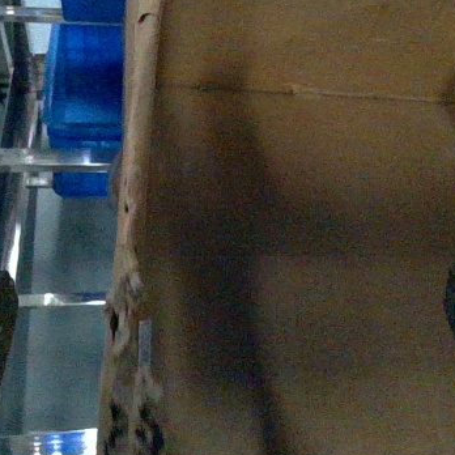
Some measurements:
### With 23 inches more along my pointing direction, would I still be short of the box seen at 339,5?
No.

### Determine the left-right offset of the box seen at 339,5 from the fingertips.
8.7 centimetres right.

